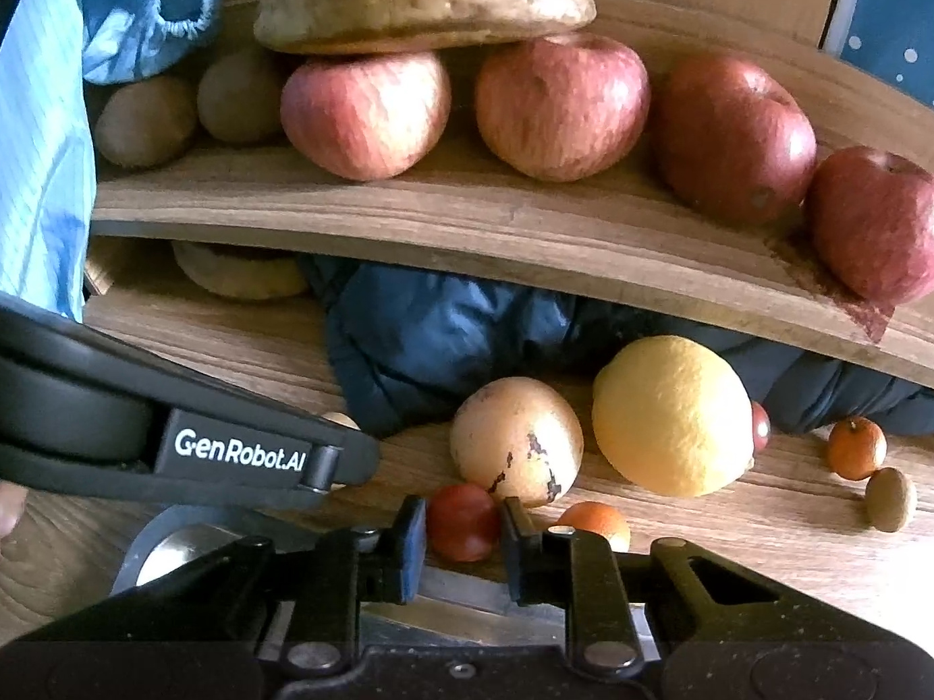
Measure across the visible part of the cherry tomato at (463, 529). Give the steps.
Actual size: about 2.4 cm
Edge pixels: (463, 483), (463, 561)
Size in pixels = 561 - 483 = 78 px
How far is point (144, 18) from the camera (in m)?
0.15
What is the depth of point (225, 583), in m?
0.07
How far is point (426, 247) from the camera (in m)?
0.17
